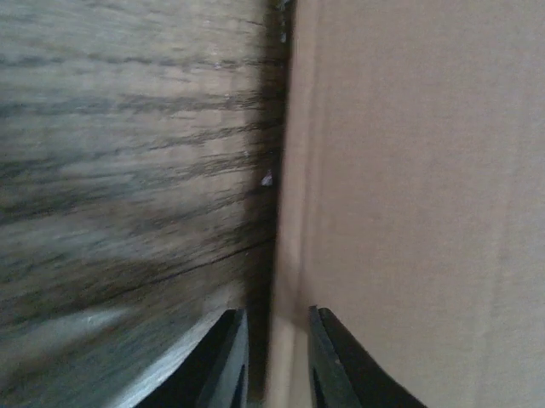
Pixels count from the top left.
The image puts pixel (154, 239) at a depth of 3 inches.
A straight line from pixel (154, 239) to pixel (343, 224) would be 3 inches long.
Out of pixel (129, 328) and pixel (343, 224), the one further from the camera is pixel (343, 224).
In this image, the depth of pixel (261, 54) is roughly 4 inches.
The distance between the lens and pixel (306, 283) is 5 inches.
